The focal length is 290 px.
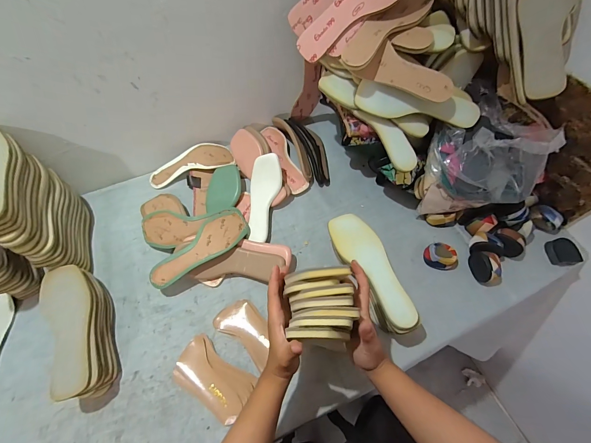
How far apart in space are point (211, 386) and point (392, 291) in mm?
373

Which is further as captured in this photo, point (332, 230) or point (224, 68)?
point (224, 68)

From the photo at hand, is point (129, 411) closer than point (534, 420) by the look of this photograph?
Yes

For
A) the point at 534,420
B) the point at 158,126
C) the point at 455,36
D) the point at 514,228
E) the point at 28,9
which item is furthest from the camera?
the point at 534,420

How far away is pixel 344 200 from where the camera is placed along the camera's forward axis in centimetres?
73.7

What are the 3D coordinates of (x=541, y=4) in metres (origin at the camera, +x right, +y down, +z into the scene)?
(0.417, -0.368, 0.491)

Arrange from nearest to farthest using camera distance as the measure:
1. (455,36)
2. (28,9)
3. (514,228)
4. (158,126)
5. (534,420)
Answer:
(28,9) < (455,36) < (514,228) < (158,126) < (534,420)

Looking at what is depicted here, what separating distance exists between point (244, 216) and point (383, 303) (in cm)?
37.3

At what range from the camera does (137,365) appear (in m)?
0.56

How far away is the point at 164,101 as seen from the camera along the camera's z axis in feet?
2.18

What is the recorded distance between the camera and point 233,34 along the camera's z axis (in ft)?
2.01

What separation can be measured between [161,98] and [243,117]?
0.21 meters

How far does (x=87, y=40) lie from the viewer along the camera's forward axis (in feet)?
1.67

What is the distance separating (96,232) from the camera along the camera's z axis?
2.345 feet

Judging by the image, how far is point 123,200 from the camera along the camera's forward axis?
75.1 centimetres

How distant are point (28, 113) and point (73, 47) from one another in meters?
0.18

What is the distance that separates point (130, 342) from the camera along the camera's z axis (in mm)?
576

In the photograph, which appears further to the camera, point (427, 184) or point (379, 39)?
point (427, 184)

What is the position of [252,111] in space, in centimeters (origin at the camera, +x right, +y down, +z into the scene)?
(-11.6, -30.0, 78.9)

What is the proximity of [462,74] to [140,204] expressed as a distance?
793mm

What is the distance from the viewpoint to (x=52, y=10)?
458 mm

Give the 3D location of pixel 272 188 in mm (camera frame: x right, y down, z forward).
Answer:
(-55, -80, 700)

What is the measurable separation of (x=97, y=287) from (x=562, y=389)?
1285 millimetres
